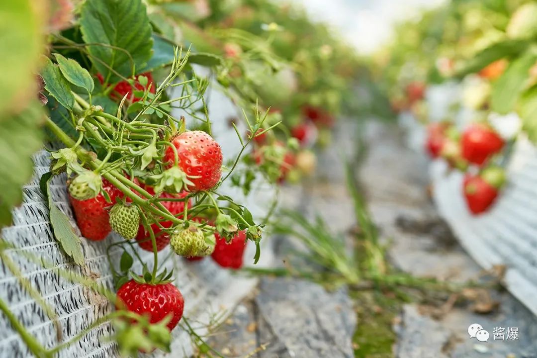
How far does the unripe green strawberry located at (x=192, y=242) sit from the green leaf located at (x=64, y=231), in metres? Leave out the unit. 0.074
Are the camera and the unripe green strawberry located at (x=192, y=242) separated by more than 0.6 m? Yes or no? No.
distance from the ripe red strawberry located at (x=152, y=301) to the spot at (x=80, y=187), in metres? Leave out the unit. 0.084
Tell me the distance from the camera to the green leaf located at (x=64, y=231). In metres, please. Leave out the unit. 0.431
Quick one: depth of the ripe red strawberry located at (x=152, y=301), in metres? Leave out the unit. 0.439
